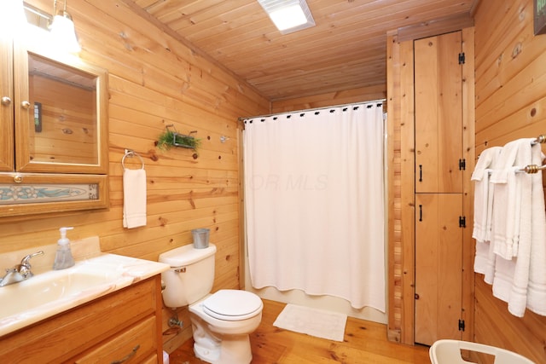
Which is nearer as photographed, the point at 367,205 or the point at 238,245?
the point at 367,205

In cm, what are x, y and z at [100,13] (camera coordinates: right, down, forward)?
(-98, -96, 141)

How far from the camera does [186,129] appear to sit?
1991 mm

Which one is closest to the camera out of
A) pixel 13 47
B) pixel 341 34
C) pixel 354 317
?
pixel 13 47

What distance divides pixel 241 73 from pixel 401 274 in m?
2.37

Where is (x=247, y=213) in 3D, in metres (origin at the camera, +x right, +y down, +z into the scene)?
(-0.27, 0.34, 2.67)

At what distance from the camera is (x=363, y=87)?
9.49ft

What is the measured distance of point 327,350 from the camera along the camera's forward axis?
185 cm

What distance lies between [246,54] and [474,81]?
1.76 meters

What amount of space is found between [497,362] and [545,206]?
74 cm

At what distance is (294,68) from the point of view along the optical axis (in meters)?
2.47

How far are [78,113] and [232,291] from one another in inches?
58.6

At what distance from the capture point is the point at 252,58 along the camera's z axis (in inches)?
89.7

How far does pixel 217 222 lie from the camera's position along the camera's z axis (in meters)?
2.34

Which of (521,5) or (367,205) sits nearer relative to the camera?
(521,5)

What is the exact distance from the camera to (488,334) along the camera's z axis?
1.49 meters

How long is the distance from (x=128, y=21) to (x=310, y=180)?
182 cm

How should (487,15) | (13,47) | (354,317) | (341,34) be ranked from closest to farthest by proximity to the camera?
1. (13,47)
2. (487,15)
3. (341,34)
4. (354,317)

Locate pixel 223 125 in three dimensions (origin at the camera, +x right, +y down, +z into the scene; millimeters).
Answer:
(-485, -556, 2443)

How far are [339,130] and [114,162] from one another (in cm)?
178

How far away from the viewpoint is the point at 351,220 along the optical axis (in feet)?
7.32

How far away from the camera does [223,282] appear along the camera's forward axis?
2.41 meters

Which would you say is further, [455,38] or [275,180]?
[275,180]
